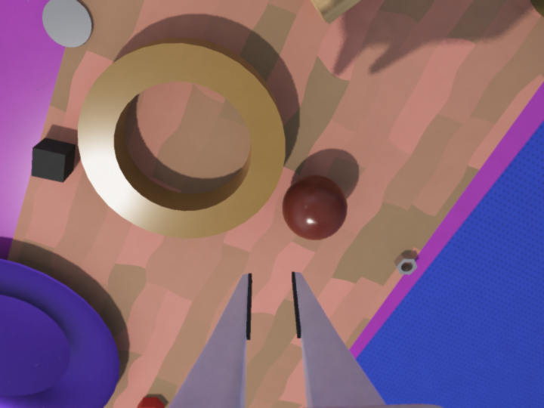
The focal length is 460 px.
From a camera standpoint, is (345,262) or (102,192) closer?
(102,192)

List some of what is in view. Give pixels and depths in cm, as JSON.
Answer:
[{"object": "ball", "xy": [314, 207], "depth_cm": 25.8}, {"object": "coin", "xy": [67, 23], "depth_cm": 24.1}, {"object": "cube", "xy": [53, 159], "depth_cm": 25.9}, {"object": "nut", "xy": [407, 267], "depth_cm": 32.3}]

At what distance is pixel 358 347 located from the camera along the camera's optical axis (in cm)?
35.9

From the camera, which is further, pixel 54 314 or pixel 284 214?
pixel 54 314

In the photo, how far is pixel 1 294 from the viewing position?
1.031 ft

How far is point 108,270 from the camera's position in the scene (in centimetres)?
31.5

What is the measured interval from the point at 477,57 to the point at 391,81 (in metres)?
0.05

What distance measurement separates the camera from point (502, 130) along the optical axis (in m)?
0.28

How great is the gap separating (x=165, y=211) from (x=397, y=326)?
1.08 meters

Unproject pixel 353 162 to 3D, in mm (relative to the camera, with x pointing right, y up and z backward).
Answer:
(52, 26, -287)

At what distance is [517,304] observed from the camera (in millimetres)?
1202

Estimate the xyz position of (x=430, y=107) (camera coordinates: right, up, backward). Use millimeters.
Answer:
(95, 58, -274)

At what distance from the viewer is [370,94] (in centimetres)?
26.8

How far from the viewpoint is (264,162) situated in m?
0.26

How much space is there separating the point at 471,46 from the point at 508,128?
0.06 metres

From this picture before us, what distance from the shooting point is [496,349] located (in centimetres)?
127.1

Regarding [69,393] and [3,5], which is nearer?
[3,5]

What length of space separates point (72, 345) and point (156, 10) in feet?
0.80
